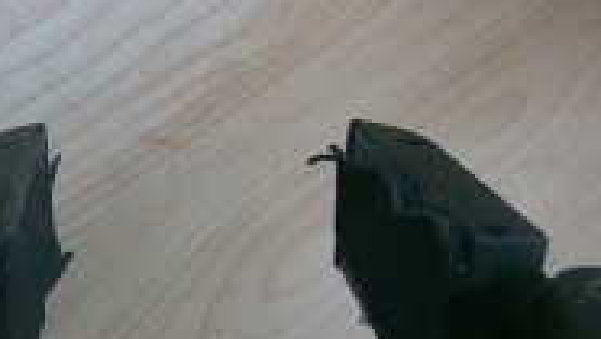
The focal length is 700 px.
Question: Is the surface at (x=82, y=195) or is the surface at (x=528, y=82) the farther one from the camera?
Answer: the surface at (x=528, y=82)

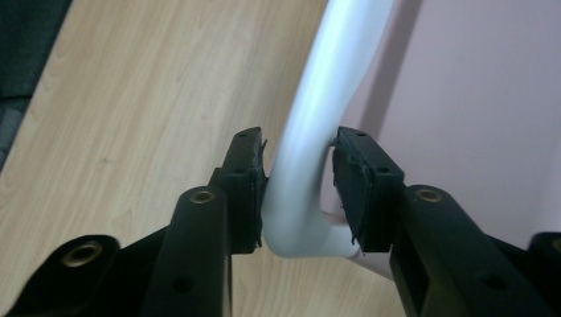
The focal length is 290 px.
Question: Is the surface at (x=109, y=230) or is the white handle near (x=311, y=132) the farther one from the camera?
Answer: the surface at (x=109, y=230)

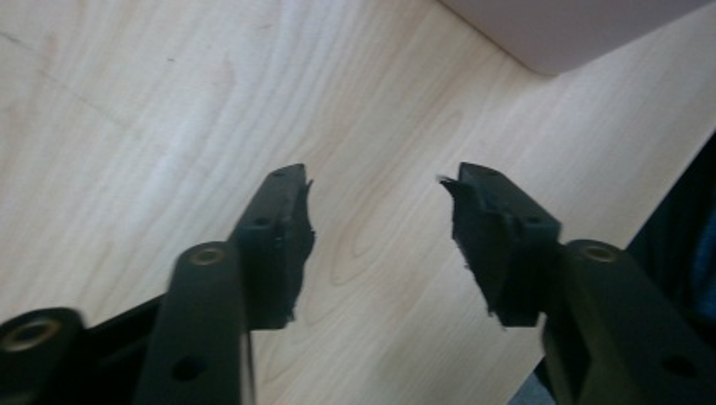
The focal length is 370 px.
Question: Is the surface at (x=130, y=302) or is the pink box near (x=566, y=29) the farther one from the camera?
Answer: the surface at (x=130, y=302)

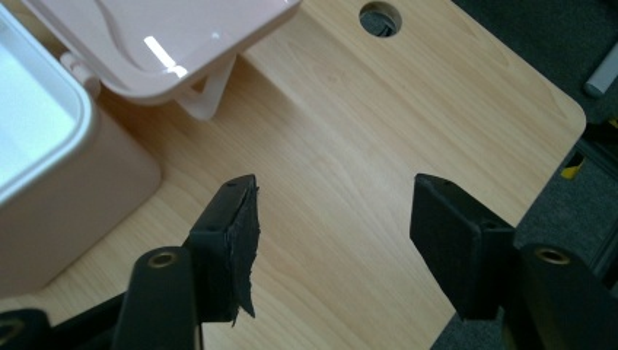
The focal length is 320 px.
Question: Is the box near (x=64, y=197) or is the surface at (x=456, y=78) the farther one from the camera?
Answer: the surface at (x=456, y=78)

